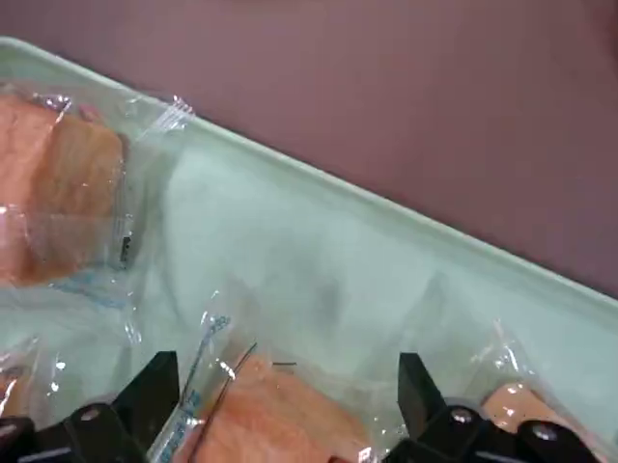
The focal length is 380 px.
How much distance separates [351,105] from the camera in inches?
7.14

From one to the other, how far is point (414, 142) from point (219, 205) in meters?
0.10

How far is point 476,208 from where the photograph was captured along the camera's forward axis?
0.598ft

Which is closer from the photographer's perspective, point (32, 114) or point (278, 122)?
point (32, 114)

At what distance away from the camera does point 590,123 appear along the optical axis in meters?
0.18

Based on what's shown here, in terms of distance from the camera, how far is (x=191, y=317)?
0.601ft

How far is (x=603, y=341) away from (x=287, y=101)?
0.639 feet

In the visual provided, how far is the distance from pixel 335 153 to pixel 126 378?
0.497 ft

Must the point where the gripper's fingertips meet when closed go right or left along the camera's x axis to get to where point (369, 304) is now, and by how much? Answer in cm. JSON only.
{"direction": "right", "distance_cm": 3.7}

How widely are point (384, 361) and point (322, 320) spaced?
37mm

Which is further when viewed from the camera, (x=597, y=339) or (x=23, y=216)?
(x=597, y=339)

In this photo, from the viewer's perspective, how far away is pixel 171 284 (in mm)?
183

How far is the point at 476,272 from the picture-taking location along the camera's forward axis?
0.18 meters

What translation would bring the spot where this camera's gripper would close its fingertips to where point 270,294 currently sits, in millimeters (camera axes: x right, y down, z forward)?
(-11, -22, 27)

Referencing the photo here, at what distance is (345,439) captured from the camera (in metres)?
0.14

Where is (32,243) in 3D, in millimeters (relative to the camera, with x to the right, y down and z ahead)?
(-105, 2, 140)

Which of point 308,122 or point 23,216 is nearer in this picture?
point 23,216

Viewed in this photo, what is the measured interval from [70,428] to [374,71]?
0.18m

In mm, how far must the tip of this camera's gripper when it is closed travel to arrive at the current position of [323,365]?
34

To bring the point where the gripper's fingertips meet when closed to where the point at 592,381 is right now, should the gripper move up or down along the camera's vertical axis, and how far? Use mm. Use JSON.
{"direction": "down", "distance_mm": 21}

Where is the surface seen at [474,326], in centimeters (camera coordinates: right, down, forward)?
(8.1, 4.4, 18.3)

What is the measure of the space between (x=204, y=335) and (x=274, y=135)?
104 mm

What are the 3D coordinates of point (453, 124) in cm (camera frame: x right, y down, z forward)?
(6.9, -5.5, 18.1)

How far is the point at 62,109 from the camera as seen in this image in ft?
0.58

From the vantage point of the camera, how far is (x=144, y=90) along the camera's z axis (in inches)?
7.15
